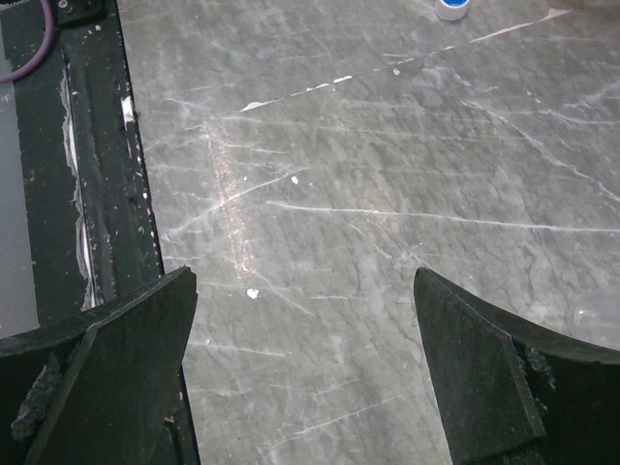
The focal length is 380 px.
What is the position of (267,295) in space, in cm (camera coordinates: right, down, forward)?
(-4.2, 5.5, 32.2)

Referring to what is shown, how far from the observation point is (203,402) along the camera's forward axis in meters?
0.308

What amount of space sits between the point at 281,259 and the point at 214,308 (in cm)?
7.1

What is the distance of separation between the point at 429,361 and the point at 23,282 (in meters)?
0.372

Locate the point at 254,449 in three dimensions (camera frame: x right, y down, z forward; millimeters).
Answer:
(-49, 172, 296)

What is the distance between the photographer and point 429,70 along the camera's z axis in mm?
357

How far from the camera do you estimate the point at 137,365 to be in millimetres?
102

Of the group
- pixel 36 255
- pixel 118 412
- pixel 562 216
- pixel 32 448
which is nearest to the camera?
pixel 32 448

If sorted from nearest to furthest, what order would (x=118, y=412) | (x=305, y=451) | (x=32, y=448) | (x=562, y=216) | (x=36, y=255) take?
1. (x=32, y=448)
2. (x=118, y=412)
3. (x=305, y=451)
4. (x=562, y=216)
5. (x=36, y=255)

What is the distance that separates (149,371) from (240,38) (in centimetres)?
36.4

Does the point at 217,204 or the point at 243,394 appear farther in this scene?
the point at 217,204

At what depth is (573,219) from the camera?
0.314m

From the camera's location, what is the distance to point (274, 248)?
0.331 meters

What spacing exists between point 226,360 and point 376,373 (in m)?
0.123

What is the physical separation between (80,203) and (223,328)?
0.596ft

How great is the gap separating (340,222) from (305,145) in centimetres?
8.0

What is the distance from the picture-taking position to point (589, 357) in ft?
0.197

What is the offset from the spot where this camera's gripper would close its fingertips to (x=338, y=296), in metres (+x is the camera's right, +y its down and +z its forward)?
(0.023, 0.036, 0.168)

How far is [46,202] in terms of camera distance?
0.356m

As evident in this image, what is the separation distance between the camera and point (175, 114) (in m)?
0.371

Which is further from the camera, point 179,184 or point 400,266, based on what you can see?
point 179,184

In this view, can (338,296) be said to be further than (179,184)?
No

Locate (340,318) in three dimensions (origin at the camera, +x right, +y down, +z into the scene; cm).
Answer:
(1.9, 7.2, 31.3)

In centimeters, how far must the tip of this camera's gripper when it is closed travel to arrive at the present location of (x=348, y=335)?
17.6

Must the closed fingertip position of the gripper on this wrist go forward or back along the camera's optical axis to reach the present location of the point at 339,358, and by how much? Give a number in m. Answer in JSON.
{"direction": "forward", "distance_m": 0.156}

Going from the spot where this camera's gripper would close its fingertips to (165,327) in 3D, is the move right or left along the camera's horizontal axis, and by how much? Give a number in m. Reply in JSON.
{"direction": "left", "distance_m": 0.043}

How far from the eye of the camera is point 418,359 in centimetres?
30.0
